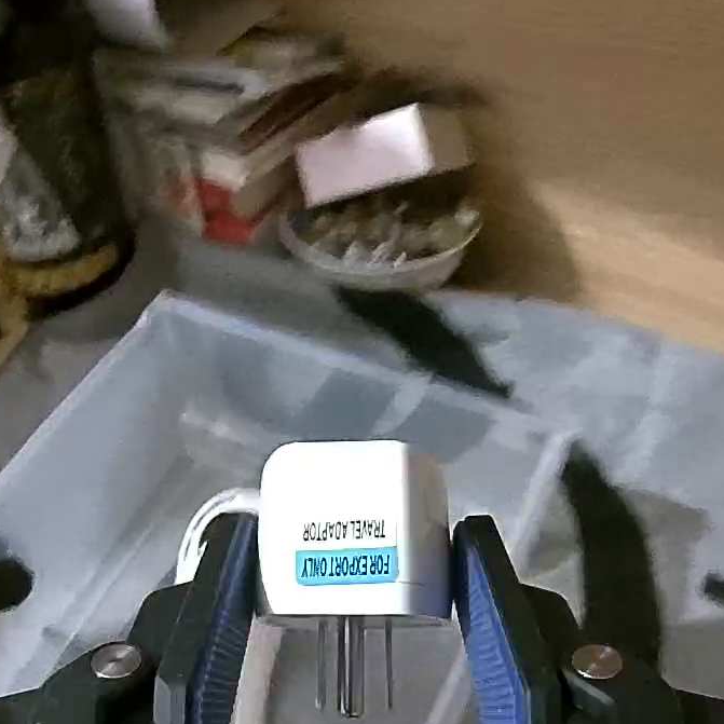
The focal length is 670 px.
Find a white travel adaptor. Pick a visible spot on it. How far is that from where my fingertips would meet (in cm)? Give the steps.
Where the fingertips would meet: pixel (355, 558), depth ≈ 12.9 cm
White travel adaptor: pixel (350, 523), depth ≈ 10.5 cm
Forward = object depth - fingertip depth = 10.5 - 12.9 = -2.4 cm
Right of the fingertips ≈ -0.1 cm
Down from the fingertips ≈ -1.3 cm
Total distance = √(forward² + right² + down²) = √((-2.4)² + (-0.1)² + (-1.3)²) = 2.7 cm
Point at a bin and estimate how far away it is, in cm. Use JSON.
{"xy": [107, 458], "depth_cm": 24.4}
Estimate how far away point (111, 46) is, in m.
0.301
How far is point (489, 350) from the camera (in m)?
0.331
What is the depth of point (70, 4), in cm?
25.2
